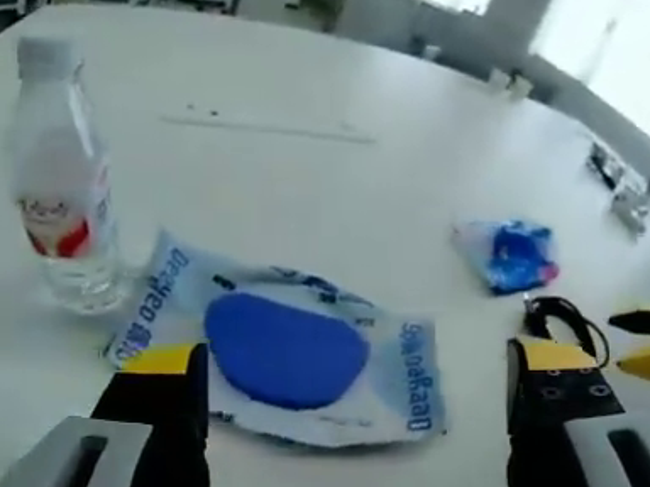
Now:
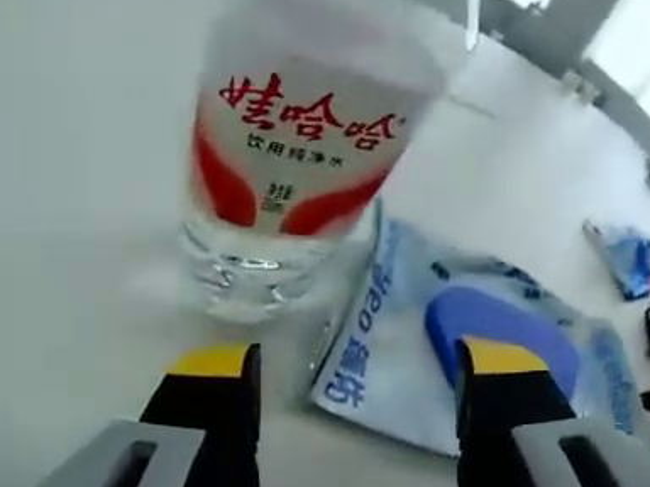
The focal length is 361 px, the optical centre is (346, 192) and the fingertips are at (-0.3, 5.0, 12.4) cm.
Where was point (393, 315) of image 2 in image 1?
[175, 314]
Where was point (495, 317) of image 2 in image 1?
[277, 318]
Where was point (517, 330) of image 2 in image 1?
[302, 330]
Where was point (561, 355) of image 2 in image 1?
[348, 353]
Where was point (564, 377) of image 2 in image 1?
[344, 374]
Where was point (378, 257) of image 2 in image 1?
[154, 272]
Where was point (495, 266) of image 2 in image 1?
[282, 276]
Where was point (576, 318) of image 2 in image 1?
[379, 317]
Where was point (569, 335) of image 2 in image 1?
[365, 333]
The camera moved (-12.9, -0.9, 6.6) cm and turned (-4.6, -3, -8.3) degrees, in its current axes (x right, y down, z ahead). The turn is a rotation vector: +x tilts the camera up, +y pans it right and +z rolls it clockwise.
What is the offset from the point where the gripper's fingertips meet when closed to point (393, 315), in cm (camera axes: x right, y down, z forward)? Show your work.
Same point in image 1: (175, 314)
Lens distortion: too large to triangulate
Estimated depth ≈ 14.9 cm
Right of the camera ≈ 2.0 cm
Down from the camera ≈ 5.3 cm
Offset = (right, down, depth) - fingertips = (2.0, 5.3, 14.9) - (-0.3, 5.0, 12.4) = (2.3, 0.3, 2.5) cm
Between the fingers? no
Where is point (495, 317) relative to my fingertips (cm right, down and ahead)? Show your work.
Same point in image 1: (277, 318)
Lens distortion: too large to triangulate
Estimated depth ≈ 17.3 cm
Right of the camera ≈ 7.9 cm
Down from the camera ≈ 6.7 cm
Offset = (right, down, depth) - fingertips = (7.9, 6.7, 17.3) - (-0.3, 5.0, 12.4) = (8.2, 1.7, 4.9) cm
Between the fingers? no
